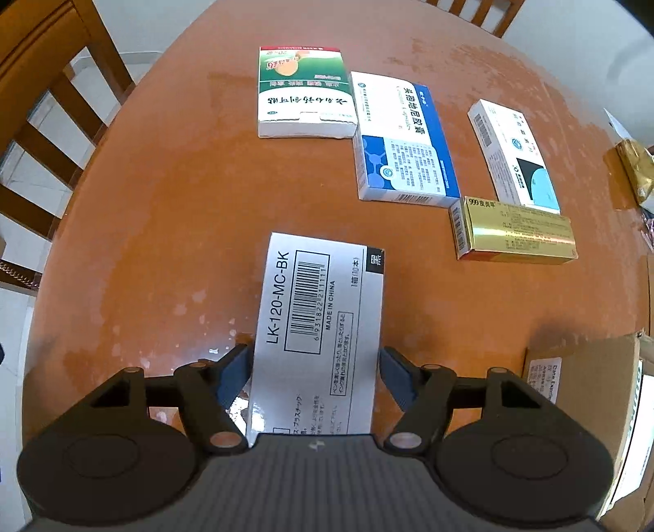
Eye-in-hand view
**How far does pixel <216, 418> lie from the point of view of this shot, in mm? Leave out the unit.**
63

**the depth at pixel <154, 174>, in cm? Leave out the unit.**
18

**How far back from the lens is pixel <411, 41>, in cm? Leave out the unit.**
26

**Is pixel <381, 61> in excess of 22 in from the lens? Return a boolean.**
False

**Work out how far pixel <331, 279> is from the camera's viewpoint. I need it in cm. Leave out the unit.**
13

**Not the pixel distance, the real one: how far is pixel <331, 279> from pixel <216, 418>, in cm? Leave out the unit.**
8

